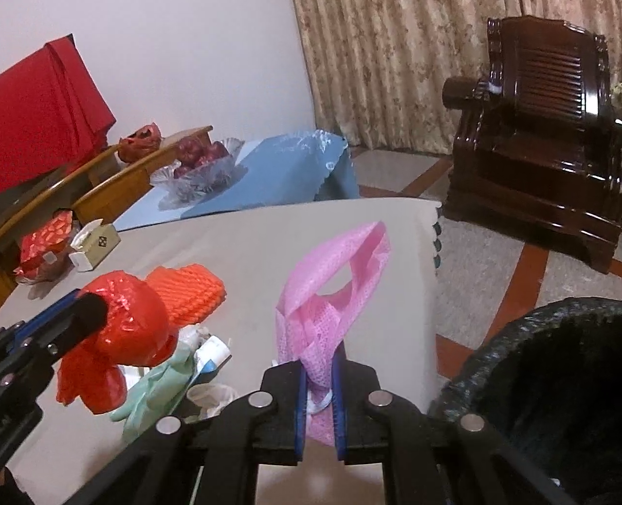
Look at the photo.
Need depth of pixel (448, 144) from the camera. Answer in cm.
186.4 cm
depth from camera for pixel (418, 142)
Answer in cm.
201.7 cm
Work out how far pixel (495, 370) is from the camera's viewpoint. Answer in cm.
18.2 cm
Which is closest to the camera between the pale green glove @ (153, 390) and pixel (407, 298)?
the pale green glove @ (153, 390)
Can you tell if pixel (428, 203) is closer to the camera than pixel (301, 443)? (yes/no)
no
